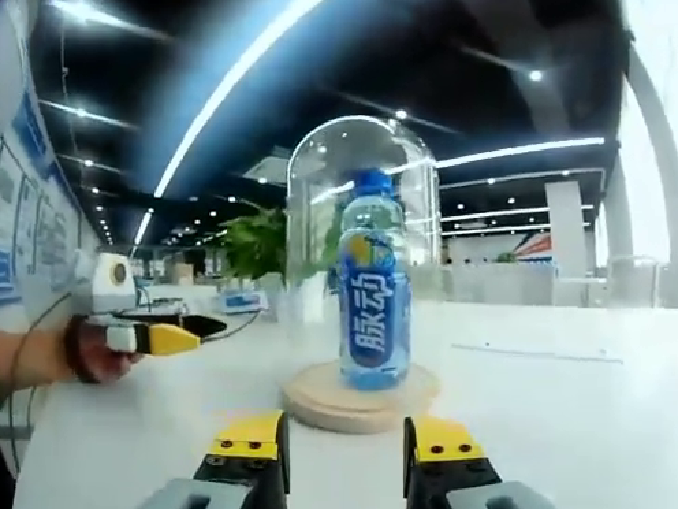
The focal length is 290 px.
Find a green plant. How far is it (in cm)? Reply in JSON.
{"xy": [256, 240], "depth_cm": 62.4}
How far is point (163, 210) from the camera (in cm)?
452.4
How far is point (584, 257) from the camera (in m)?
3.787
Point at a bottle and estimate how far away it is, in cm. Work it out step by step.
Pixel: (373, 255)
Opposite edges: (339, 280), (408, 280)
Span in pixels = 408 - 339 = 69 px
Real span ≈ 6.2 cm
Depth = focal length · real span / span in pixels = 290 · 6.2 / 69 = 26.1 cm
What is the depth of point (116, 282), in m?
0.240
